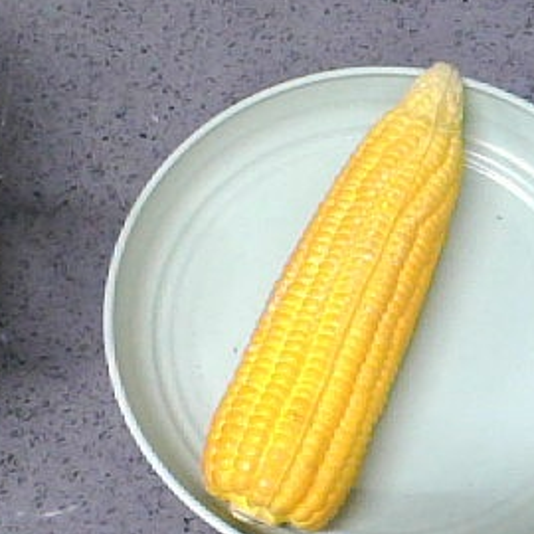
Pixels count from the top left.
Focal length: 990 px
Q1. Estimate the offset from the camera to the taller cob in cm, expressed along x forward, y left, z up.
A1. (30.5, -0.6, -1.0)

